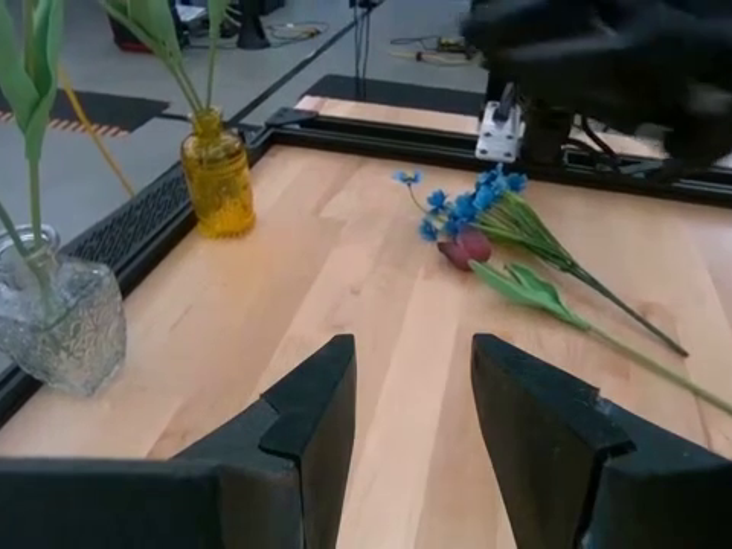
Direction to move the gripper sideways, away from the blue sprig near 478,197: left.
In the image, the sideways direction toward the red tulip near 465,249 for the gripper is right.
